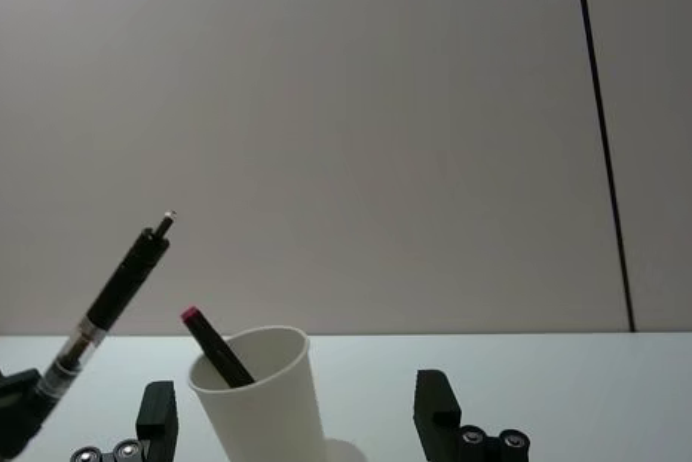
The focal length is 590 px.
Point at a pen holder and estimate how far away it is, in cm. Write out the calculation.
Pixel: (269, 428)
Endpoints: (216, 429), (319, 413)
Size in the image = √((319 - 216)² + (429 - 413)²) = 104 px
Real size ≈ 7.1 cm
Depth = focal length × real size / size in the image = 590 × 7.1 / 104 = 40.3 cm
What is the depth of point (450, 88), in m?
0.506
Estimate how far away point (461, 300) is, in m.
0.576
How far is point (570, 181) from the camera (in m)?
0.487
